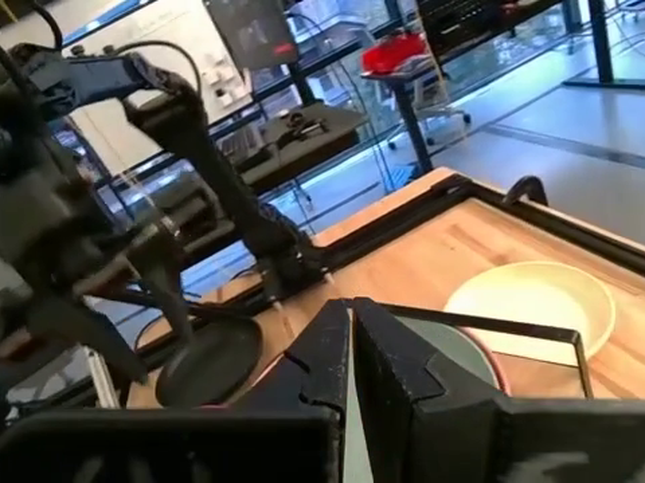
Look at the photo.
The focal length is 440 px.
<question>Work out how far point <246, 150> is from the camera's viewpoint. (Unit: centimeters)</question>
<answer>116.7cm</answer>
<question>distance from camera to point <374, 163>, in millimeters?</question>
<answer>3709mm</answer>
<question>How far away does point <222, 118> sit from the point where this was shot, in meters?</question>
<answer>3.221m</answer>
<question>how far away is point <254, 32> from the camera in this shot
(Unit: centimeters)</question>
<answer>116.5cm</answer>
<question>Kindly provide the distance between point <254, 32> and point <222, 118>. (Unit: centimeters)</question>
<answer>216.1cm</answer>
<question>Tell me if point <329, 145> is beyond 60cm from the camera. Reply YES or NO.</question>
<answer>YES</answer>
